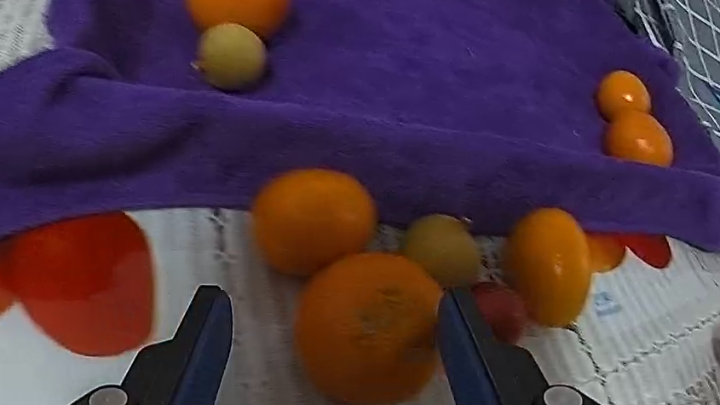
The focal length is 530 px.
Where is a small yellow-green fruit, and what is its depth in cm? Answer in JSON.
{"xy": [232, 56], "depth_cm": 18.0}
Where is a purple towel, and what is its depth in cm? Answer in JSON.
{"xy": [435, 64], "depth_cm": 25.7}
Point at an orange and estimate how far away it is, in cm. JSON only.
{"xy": [369, 310], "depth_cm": 12.2}
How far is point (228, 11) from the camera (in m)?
0.192
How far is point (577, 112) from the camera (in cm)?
27.7
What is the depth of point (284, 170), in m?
0.156
